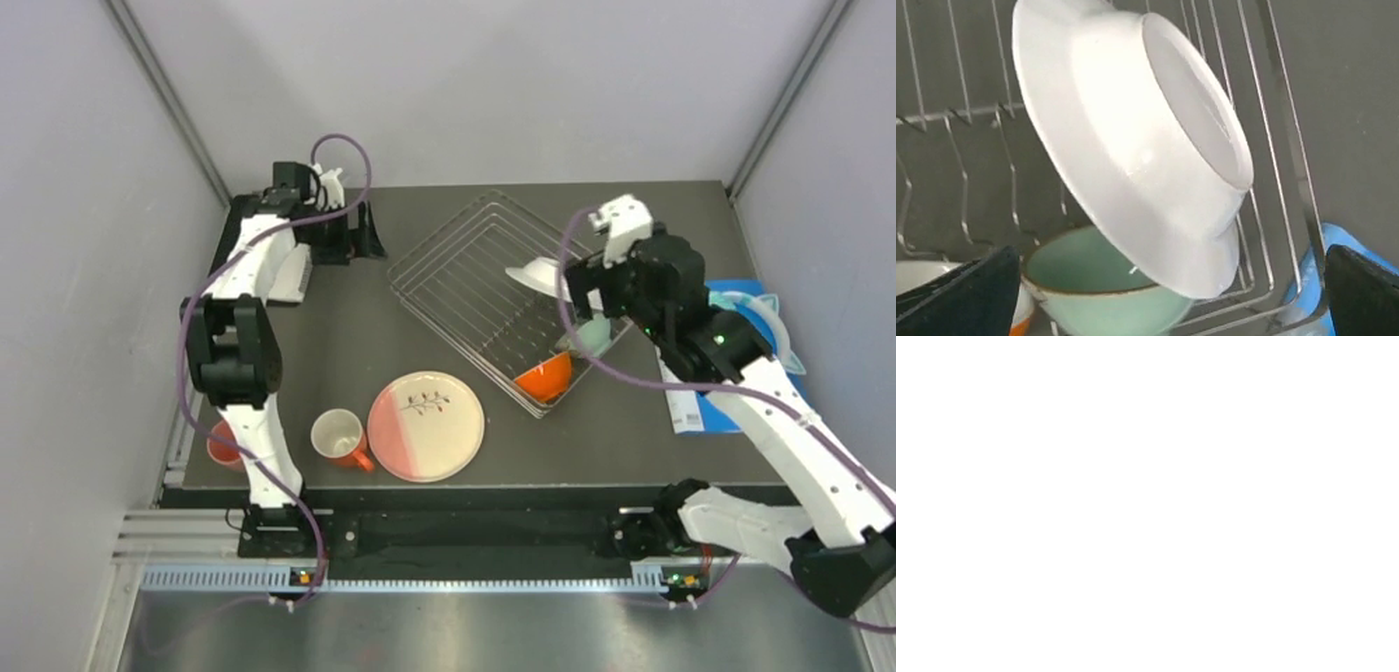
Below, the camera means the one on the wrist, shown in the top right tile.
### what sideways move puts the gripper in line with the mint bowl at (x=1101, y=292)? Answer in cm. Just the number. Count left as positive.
+4.0

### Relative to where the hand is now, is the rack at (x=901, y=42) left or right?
left

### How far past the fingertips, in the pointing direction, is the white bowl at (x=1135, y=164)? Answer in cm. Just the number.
8.0

